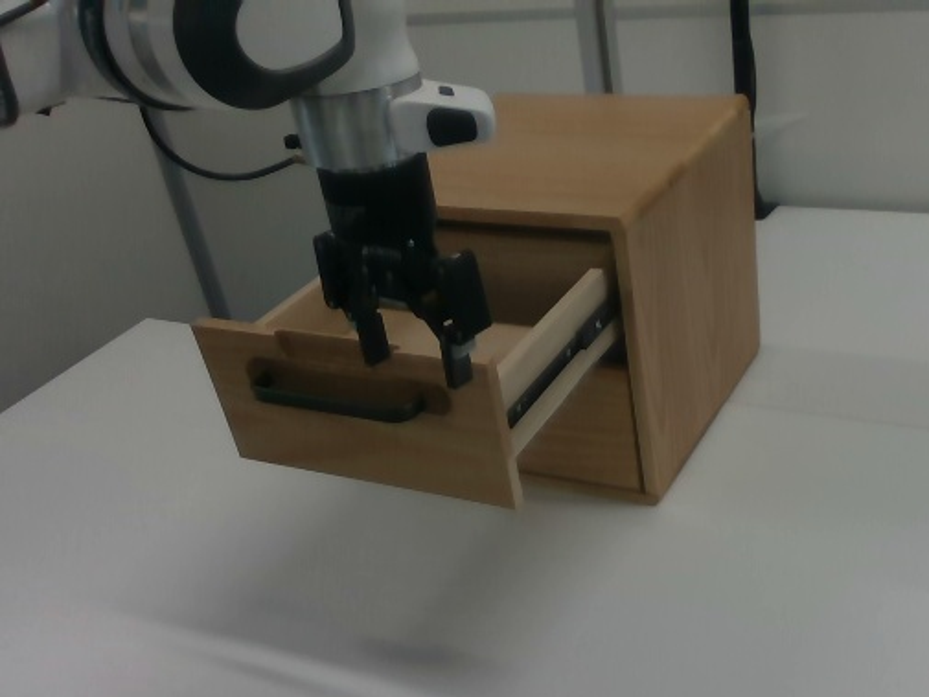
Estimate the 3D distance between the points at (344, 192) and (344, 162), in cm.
2.4
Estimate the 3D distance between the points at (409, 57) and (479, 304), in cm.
16.7
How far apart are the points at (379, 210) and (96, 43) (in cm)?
19.2
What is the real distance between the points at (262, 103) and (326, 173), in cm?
11.9
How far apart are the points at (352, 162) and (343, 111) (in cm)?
3.3
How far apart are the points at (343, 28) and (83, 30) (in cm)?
15.3
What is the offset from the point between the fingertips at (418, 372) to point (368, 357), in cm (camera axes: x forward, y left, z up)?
1.4, 4.0, 1.2
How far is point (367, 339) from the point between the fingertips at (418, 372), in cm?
4.9
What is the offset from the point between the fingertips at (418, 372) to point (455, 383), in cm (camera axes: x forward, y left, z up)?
-3.6, -3.2, -1.0
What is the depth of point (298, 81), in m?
0.651
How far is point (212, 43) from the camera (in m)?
0.609
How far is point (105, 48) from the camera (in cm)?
65.3
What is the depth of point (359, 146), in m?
0.716
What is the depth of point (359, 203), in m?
0.742
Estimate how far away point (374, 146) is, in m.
0.719
